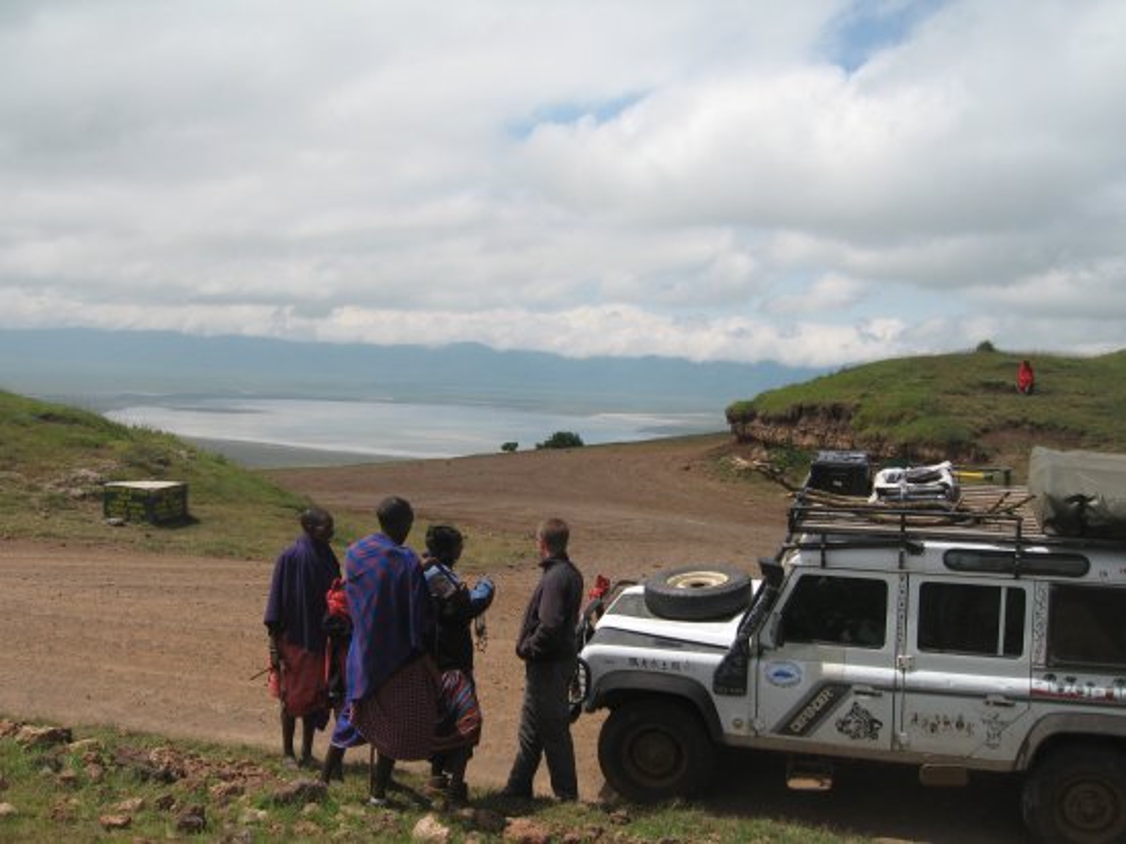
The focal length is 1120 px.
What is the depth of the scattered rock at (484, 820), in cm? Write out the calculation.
Endpoints: (467, 822), (506, 822)
Physical size ≈ 23.8 cm
Size in the image = 506 - 467 = 39 px
Depth = focal length · physical size / size in the image = 1120 · 23.8 / 39 = 683.5 cm
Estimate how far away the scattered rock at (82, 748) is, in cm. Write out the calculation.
Endpoints: (67, 750), (102, 745)
Physical size ≈ 24.5 cm
Size in the image = √((102 - 67)² + (750 - 745)²) = 35 px
Depth = focal length · physical size / size in the image = 1120 · 24.5 / 35 = 784.0 cm
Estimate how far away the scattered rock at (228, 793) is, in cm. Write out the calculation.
Endpoints: (211, 797), (241, 783)
Physical size ≈ 21.4 cm
Size in the image = √((241 - 211)² + (797 - 783)²) = 33 px
Depth = focal length · physical size / size in the image = 1120 · 21.4 / 33 = 726.3 cm
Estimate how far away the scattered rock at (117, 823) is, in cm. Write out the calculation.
Endpoints: (99, 822), (131, 821)
Physical size ≈ 18.8 cm
Size in the image = √((131 - 99)² + (822 - 821)²) = 32 px
Depth = focal length · physical size / size in the image = 1120 · 18.8 / 32 = 658.0 cm
